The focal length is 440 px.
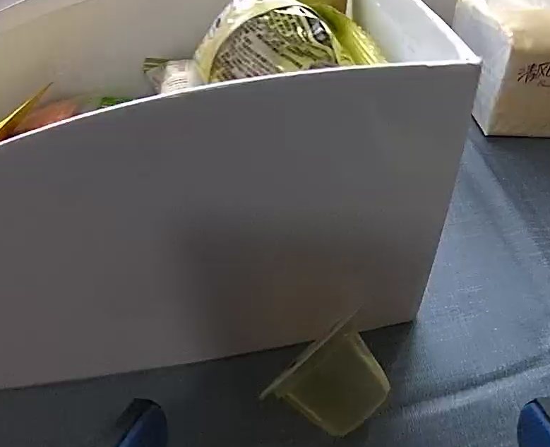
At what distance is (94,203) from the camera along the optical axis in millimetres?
105

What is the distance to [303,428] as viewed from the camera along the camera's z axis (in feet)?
0.50

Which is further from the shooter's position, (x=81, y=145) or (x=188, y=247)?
(x=188, y=247)

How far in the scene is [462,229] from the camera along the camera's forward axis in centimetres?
21.0

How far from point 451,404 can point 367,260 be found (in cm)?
7.1

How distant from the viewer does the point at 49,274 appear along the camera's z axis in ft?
0.40

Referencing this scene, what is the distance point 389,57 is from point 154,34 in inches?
7.04

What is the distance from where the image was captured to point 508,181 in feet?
0.77

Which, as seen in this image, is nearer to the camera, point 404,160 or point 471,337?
point 404,160

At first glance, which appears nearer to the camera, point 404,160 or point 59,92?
point 404,160

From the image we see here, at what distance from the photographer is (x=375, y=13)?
6.33 inches

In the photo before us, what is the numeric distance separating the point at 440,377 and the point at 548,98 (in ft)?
0.65

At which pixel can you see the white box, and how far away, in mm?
[170, 227], 116 mm

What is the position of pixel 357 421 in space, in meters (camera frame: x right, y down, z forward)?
(0.029, 0.072, 0.145)

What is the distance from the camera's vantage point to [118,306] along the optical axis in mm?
138

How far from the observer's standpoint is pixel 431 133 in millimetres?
104

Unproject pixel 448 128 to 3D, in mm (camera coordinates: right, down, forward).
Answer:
(44, -25, 104)

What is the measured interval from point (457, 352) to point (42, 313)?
164 millimetres
